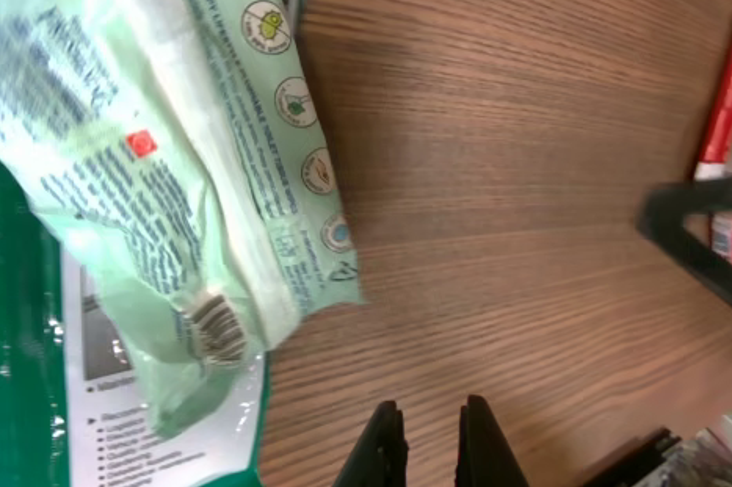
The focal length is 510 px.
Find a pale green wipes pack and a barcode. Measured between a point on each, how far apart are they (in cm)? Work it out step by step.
Pale green wipes pack: pixel (155, 141), depth ≈ 11.1 cm
Barcode: pixel (221, 337), depth ≈ 13.3 cm
Gap across the image ≈ 4.7 cm
Depth gap = 13.3 − 11.1 = 2.2 cm
Straight-line distance = √(gap across the image² + depth gap²) = √(4.7² + 2.2²) = 5.2 cm
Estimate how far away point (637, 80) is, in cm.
28.6
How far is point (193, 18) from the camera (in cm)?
10.9
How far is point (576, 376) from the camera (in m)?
0.373
